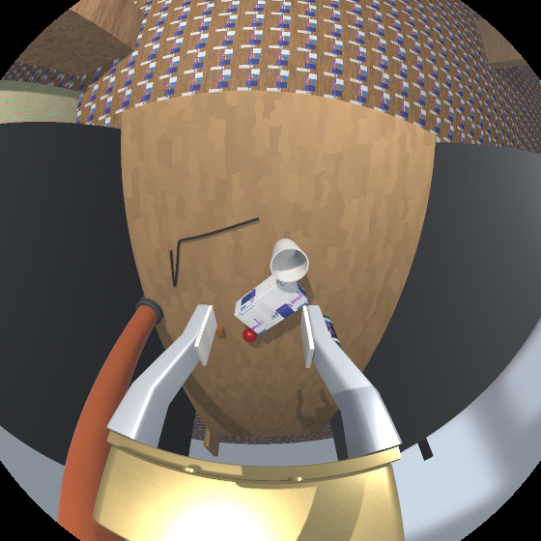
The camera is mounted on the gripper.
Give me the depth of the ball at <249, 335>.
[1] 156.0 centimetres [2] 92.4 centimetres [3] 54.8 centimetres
[3]
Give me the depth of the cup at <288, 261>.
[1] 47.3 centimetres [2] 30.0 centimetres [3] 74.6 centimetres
[1]
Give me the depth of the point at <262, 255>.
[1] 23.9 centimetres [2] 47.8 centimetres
[2]
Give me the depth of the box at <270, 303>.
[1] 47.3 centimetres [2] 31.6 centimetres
[1]
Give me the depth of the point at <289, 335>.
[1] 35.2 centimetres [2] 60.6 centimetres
[2]
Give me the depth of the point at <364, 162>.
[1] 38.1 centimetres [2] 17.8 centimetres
[1]
